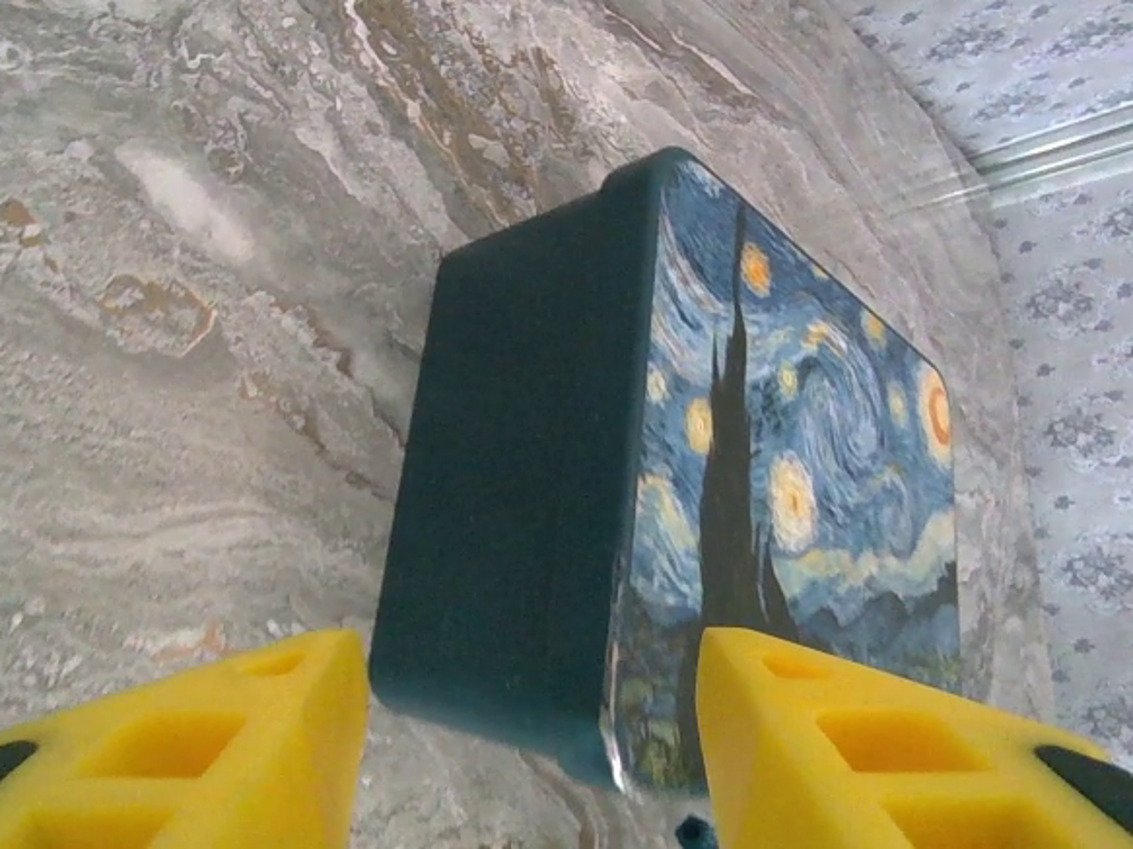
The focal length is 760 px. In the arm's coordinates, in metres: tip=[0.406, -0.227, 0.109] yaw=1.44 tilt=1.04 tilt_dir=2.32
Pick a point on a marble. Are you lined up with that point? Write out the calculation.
Marble: pixel (197, 144)
Spot straight below the gripper: (195, 633)
Gap right in the image ≈ -0.014 m
Gap up in the image ≈ 0.104 m
Image right, in the arm's axes = (cos(yaw), sin(yaw)) = (cos(1.44), sin(1.44)) = (0.130, 0.991)
Image up, in the arm's axes = (-sin(yaw), cos(yaw)) = (-0.991, 0.130)
Move = gap right · image right + gap up · image up = -0.014 · (0.130, 0.991) + 0.104 · (-0.991, 0.130) = (-0.105, 0.000) m
Target = tip + move = (0.406, -0.227) + (-0.105, 0.000) = (0.301, -0.227) m
Distance to move = √((-0.105)² + 0.000²) = 0.105 m
Lined up (within 0.02 m)? 0.105 ≥ 0.02, so no
